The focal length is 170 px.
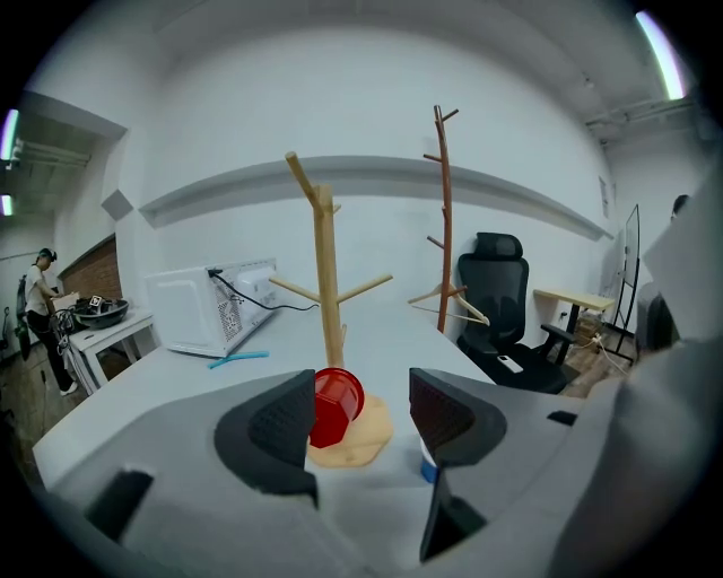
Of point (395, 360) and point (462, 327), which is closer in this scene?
point (395, 360)

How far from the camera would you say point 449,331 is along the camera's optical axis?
1.022 metres

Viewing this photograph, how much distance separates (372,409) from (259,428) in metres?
0.269

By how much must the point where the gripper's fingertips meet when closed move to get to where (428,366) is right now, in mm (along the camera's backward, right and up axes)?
(-258, 155, -140)

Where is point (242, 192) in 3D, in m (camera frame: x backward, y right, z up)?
(-0.810, -0.692, 0.548)

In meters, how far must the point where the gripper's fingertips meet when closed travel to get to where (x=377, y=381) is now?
0.273

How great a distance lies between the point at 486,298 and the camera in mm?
886

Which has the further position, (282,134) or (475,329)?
(475,329)

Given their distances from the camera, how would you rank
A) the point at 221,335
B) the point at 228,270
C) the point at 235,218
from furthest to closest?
the point at 235,218 → the point at 228,270 → the point at 221,335

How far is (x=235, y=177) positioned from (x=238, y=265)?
685mm

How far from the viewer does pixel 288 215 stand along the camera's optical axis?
2.811 ft

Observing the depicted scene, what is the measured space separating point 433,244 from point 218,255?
4.273 ft

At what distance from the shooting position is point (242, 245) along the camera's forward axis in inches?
34.18

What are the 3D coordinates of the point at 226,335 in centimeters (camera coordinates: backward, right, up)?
(-38.1, -36.1, -13.6)

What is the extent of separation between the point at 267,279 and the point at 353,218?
544 mm

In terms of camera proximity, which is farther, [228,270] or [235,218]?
[235,218]

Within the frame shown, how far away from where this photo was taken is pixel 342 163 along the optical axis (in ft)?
2.489

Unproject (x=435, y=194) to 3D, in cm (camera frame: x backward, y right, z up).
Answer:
(-88.1, 43.9, 53.2)

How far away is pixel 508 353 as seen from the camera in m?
0.806

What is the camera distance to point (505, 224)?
931 mm

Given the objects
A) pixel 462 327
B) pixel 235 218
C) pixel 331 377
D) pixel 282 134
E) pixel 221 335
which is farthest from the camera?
pixel 462 327

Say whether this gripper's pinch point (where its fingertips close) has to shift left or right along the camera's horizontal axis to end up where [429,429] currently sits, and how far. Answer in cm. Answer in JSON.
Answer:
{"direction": "right", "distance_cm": 2.6}

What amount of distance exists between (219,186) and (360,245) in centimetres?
96.1

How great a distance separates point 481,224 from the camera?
0.923 metres

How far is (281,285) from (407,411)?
11.35 inches

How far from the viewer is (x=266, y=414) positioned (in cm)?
4.9

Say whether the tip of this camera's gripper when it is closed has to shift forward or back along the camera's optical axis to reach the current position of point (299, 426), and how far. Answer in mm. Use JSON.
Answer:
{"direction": "back", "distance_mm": 41}
